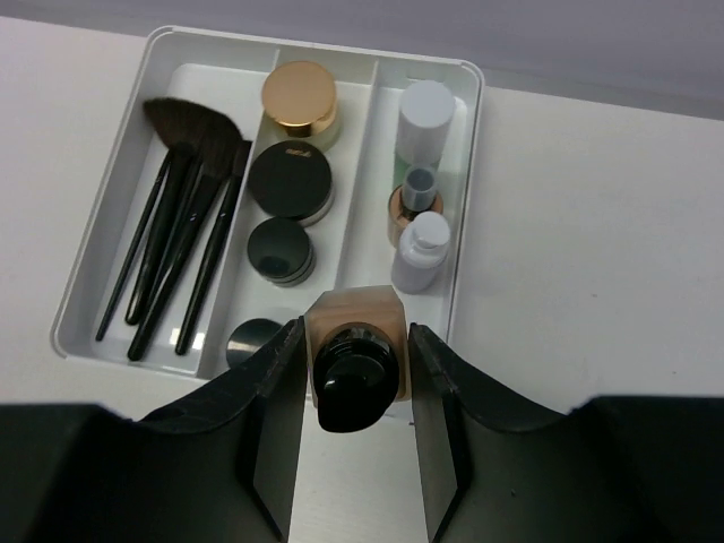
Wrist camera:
**Distance of the spot at pixel <290, 138> from the lens (m)?**
Depth: 0.340 metres.

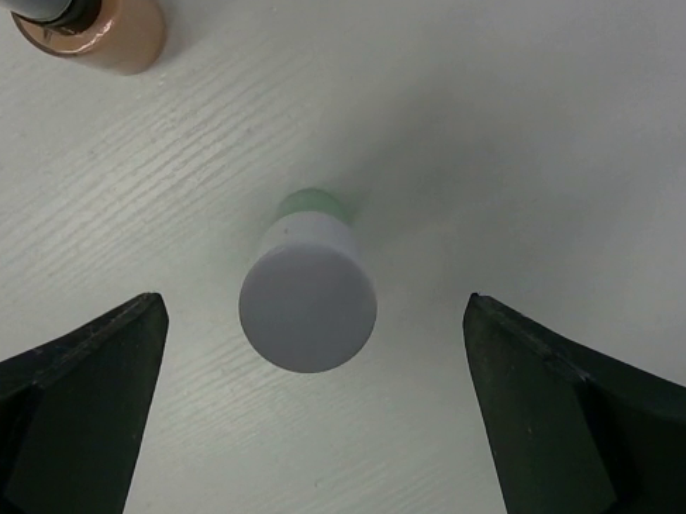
**Distance of the spot at pixel <666, 202> from the lens (m)?**
Depth: 0.237 metres.

